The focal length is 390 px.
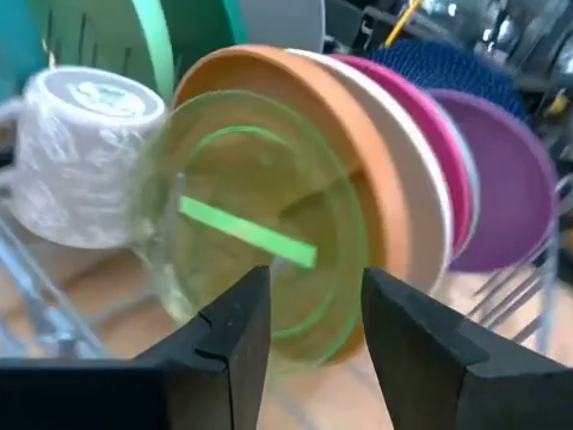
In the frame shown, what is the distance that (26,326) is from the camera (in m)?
0.24

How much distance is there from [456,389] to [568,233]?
33.58 inches

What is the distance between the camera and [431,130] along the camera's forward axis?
0.817 feet

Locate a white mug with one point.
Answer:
[78,155]

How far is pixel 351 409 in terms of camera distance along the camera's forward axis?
0.29 metres

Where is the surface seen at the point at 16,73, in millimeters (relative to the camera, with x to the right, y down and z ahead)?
(-208, -109, 287)

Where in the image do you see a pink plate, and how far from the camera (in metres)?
(430, 131), 0.249 metres

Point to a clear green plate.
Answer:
(244, 269)

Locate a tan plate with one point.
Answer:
[346,114]

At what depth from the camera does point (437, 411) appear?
65mm

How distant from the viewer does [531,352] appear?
0.06 metres

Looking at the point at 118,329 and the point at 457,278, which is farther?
the point at 457,278

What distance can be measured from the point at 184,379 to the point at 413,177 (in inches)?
8.01

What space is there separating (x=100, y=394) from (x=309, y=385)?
28.6 cm

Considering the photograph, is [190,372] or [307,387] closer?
[190,372]

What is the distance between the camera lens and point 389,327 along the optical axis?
8.3 centimetres

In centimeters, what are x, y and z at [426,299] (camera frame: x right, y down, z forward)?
(3.0, 1.8, 8.4)

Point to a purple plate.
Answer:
(507, 190)

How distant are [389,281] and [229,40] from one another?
34.4 centimetres

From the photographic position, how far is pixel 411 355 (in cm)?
7.4

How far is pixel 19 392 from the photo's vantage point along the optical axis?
0.112ft

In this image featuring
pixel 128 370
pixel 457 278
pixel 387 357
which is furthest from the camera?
pixel 457 278
